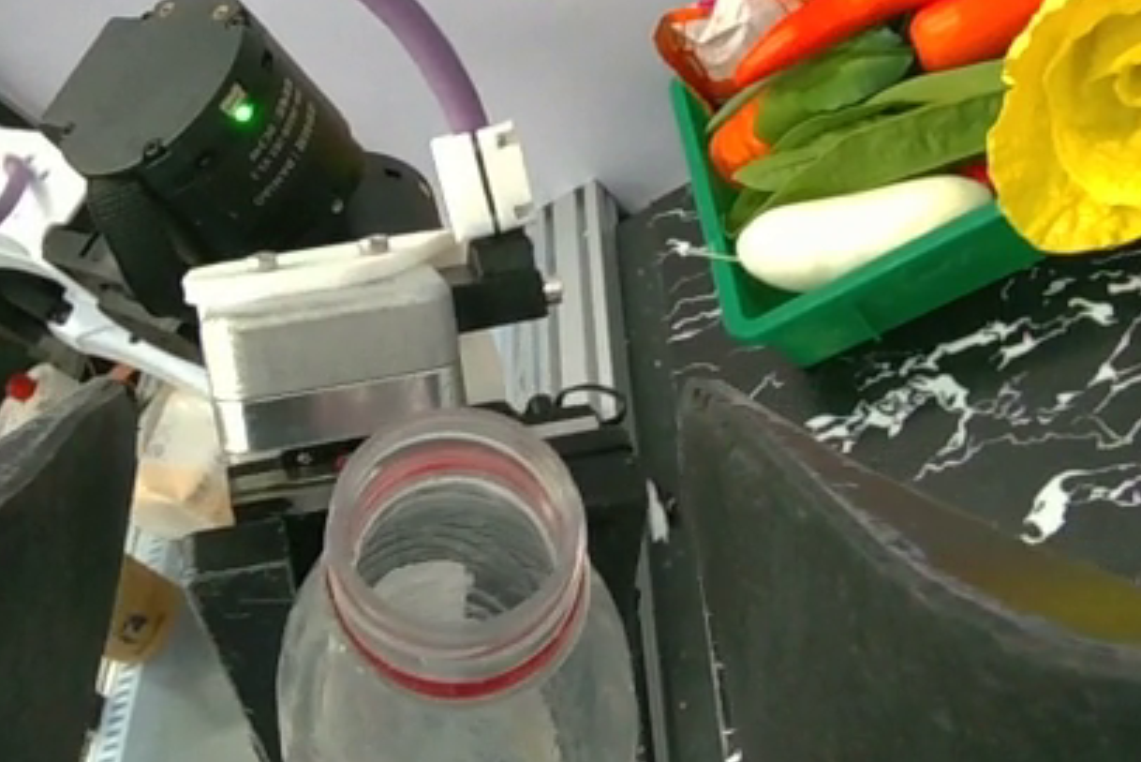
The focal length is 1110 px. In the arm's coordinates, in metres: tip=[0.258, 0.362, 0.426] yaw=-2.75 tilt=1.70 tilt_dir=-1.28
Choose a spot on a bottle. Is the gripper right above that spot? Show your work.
Bottle: pixel (456, 673)
Spot straight below the gripper: (413, 405)
Offset right in the image ~ -0.004 m
Offset up in the image ~ -0.032 m
Image right, in the arm's axes = (cos(yaw), sin(yaw)) = (cos(-2.75), sin(-2.75)) = (-0.924, -0.382)
Image up, in the arm's axes = (-sin(yaw), cos(yaw)) = (0.382, -0.924)
Move = offset right * image right + offset up * image up = -0.004 * (-0.924, -0.382) + (-0.032) * (0.382, -0.924) = (-0.009, 0.031) m
New position = tip + move = (0.258, 0.362) + (-0.009, 0.031) = (0.249, 0.393) m
Distance to move = sqrt((-0.009)**2 + 0.031**2) = 0.032 m
Lined up (within 0.02 m)? 0.032 >= 0.02, so no
